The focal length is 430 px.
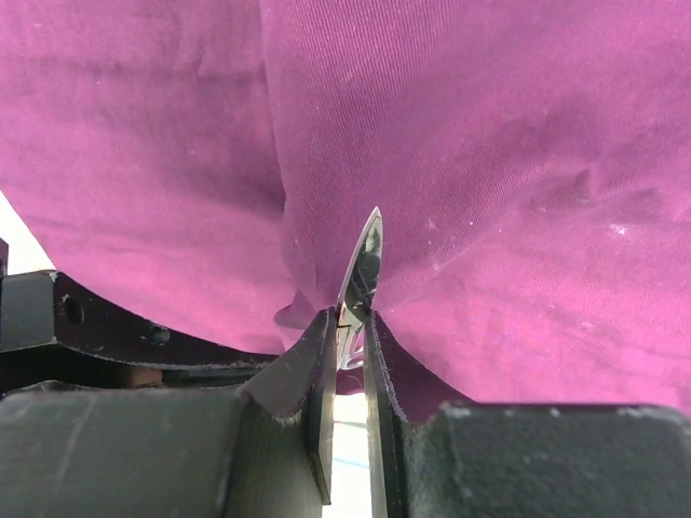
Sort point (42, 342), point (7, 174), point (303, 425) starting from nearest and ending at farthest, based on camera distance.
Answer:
point (303, 425) < point (42, 342) < point (7, 174)

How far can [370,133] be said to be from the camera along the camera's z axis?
167 millimetres

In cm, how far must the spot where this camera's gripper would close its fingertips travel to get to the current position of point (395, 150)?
6.8

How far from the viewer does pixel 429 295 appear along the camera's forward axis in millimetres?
248

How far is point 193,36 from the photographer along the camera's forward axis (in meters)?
0.17

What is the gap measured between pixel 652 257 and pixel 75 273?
376 mm

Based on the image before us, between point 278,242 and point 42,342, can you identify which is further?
point 278,242

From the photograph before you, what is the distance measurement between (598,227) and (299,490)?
179 millimetres

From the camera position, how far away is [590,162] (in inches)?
6.63

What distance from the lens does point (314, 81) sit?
0.16 metres

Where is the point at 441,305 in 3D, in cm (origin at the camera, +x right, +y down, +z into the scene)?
(5.2, 2.4, 25.2)

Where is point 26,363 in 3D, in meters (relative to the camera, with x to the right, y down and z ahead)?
(-0.079, 0.024, 0.101)

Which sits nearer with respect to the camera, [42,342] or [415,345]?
[42,342]

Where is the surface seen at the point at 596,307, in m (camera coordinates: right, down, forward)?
(0.129, 0.022, 0.225)

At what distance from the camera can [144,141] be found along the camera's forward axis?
0.717 ft

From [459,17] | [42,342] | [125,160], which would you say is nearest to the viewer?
[42,342]

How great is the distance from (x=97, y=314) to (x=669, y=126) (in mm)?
202

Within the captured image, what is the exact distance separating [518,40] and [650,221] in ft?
0.33

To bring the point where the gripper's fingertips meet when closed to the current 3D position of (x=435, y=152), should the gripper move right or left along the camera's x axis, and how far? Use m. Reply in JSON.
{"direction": "right", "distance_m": 0.033}

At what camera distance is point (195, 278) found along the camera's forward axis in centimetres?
29.1

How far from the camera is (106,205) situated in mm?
260

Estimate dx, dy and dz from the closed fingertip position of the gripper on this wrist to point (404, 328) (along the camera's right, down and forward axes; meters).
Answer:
(0.034, 0.023, 0.126)

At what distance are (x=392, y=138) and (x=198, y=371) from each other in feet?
0.37

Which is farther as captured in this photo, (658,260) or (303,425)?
(658,260)

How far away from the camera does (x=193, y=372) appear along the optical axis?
0.14 metres

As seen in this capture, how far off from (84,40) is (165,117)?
4.4cm

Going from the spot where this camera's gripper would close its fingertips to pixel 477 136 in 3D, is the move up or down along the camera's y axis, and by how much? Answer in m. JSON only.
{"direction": "up", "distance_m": 0.068}
